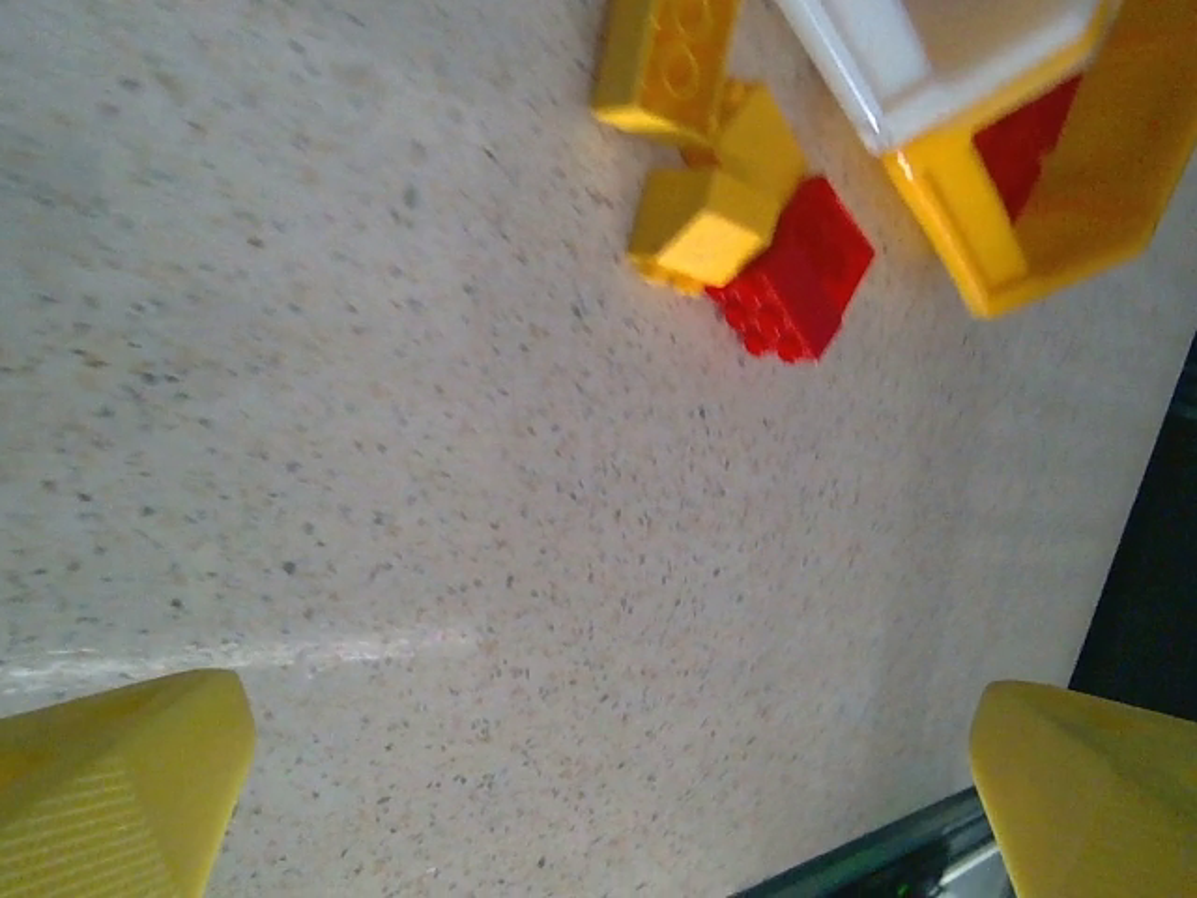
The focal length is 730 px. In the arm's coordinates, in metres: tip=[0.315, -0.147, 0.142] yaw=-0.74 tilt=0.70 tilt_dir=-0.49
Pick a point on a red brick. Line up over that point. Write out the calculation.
Red brick: at (793, 274)
Going straight down, the gripper lands at: (298, 459)
Gap right in the picture ≈ 0.157 m
Gap up in the picture ≈ 0.042 m
Picture right, in the arm's axes = (cos(yaw), sin(yaw)) = (cos(-0.74), sin(-0.74)) = (0.738, -0.674)
Picture up, in the arm's axes = (-sin(yaw), cos(yaw)) = (0.674, 0.738)
Move = gap right * picture right + gap up * picture up = 0.157 * (0.738, -0.674) + 0.042 * (0.674, 0.738) = (0.144, -0.075) m
New position = tip + move = (0.315, -0.147) + (0.144, -0.075) = (0.459, -0.222) m
Distance to move = sqrt(0.144^2 + (-0.075)^2) = 0.162 m
Already lined up (within 0.02 m)? 0.162 >= 0.02, so no
